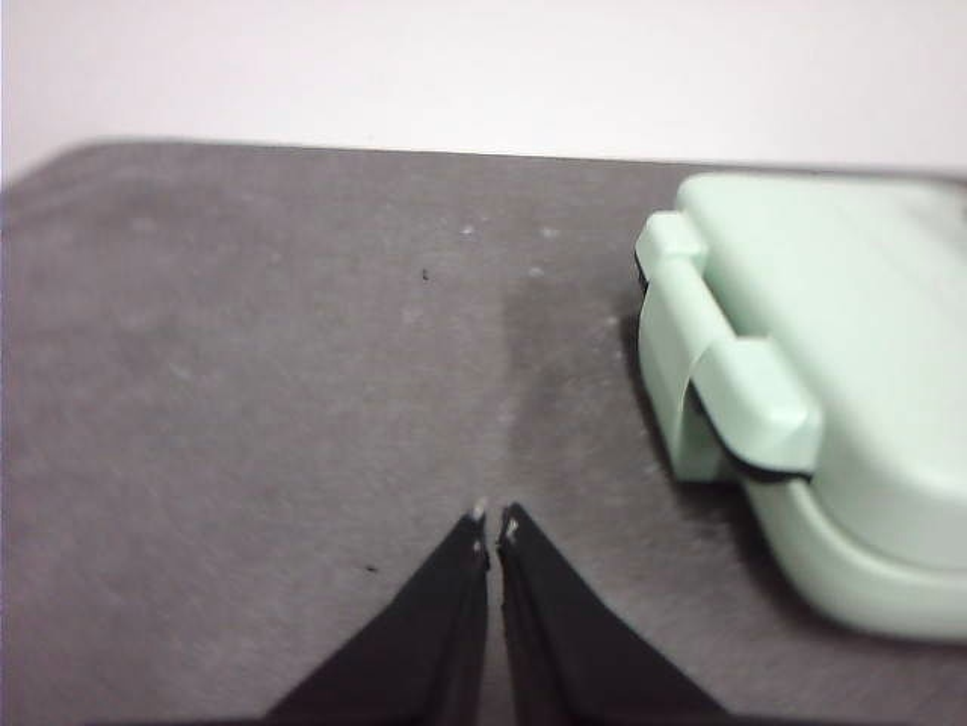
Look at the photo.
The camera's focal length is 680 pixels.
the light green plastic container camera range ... 24 cm.
